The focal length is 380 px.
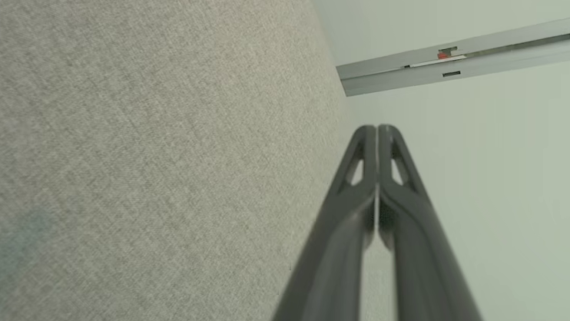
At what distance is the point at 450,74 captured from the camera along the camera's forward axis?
0.680m

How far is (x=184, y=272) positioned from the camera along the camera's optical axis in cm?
20.7

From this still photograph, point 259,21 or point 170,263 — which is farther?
point 259,21

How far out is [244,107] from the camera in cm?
25.7

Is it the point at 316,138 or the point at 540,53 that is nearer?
the point at 316,138

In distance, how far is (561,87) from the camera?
62.3 cm

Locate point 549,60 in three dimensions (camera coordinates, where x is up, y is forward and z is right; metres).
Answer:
(0.186, 0.603, 0.497)

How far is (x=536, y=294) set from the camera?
0.978m

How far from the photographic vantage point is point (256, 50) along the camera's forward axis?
278 millimetres

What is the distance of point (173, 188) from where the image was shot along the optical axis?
204 mm

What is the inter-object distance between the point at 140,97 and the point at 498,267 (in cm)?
105.3

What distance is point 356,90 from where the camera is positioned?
760 millimetres

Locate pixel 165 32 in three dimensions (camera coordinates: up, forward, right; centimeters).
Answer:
(6.8, 20.7, -6.2)

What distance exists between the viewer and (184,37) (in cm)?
21.8

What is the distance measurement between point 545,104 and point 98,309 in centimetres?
78.0

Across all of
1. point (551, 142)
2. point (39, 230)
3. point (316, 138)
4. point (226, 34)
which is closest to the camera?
point (39, 230)

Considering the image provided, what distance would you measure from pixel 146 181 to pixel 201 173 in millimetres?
35

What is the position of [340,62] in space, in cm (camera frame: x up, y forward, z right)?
(19.9, 73.3, 11.2)

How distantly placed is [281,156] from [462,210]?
732 millimetres

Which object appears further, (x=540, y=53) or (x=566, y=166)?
(x=566, y=166)

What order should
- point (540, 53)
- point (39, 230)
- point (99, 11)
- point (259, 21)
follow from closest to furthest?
point (39, 230)
point (99, 11)
point (259, 21)
point (540, 53)

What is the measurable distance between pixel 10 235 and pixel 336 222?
0.129 metres

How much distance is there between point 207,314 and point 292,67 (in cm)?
19.8
